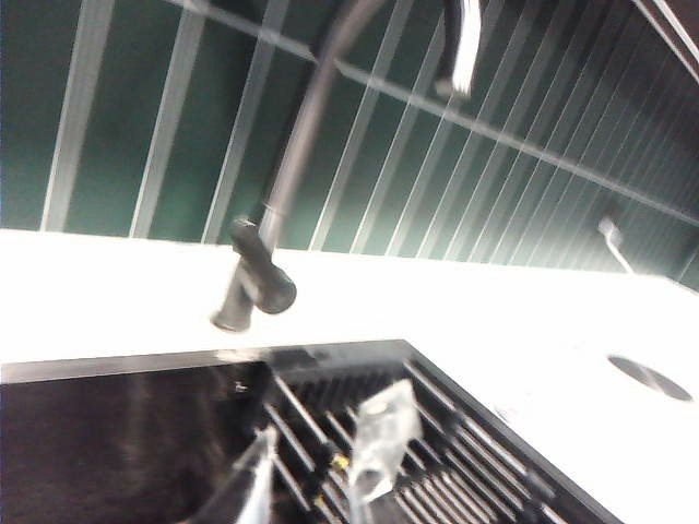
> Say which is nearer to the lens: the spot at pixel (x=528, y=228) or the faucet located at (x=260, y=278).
The faucet located at (x=260, y=278).
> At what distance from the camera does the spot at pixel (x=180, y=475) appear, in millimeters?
About 490 millimeters.
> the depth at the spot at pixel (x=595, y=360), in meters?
About 0.88 meters.
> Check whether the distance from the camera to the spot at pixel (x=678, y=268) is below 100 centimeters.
No.
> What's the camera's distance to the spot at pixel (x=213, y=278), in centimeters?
About 58 centimeters.
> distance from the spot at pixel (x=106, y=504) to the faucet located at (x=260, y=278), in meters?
About 0.24 meters.
